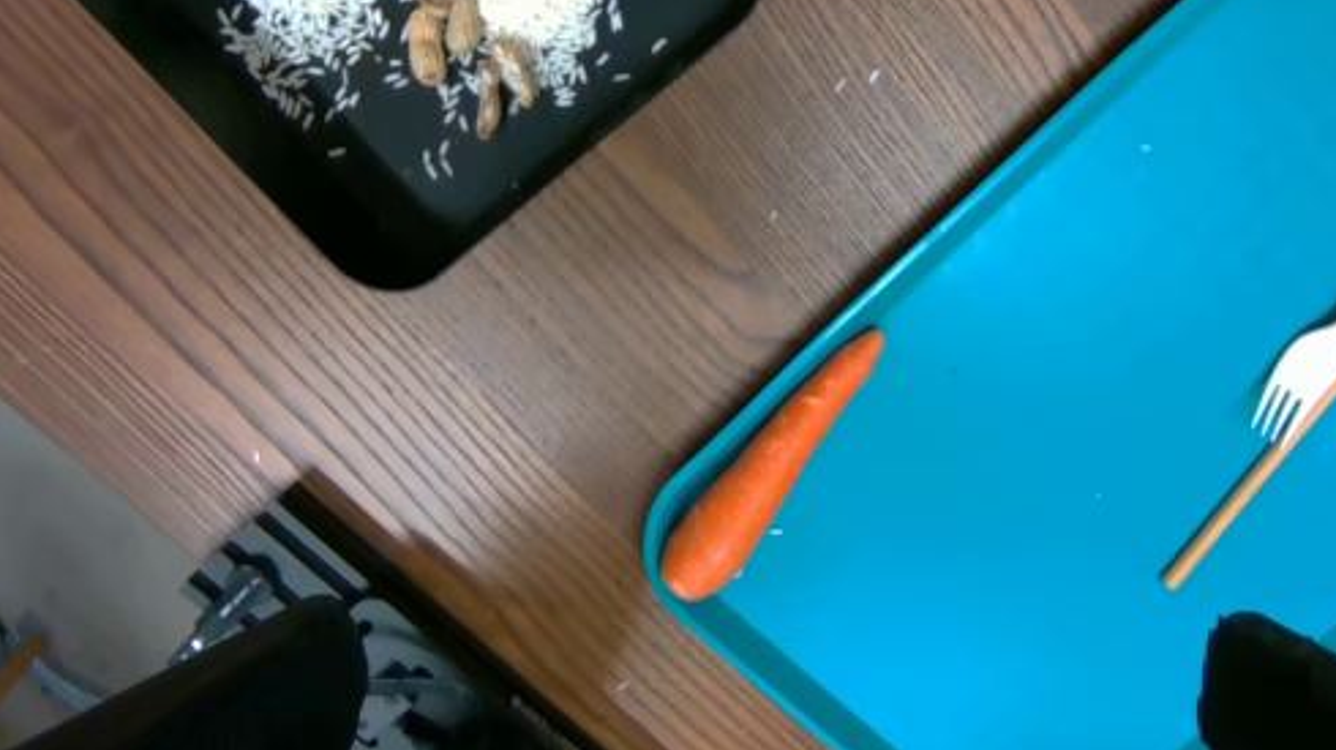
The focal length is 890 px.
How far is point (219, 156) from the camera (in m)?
0.33
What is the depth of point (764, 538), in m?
0.39
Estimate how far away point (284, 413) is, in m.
0.36
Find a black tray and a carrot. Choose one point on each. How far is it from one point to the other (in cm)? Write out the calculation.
Black tray: at (391, 219), depth ~ 34.1 cm
Carrot: at (723, 525), depth ~ 35.9 cm
Offset across the image ~ 17.6 cm
Depth offset = 35.9 - 34.1 = 1.8 cm
Distance = sqrt(offset across the image**2 + depth offset**2) = sqrt(17.6**2 + 1.8**2) = 17.7 cm
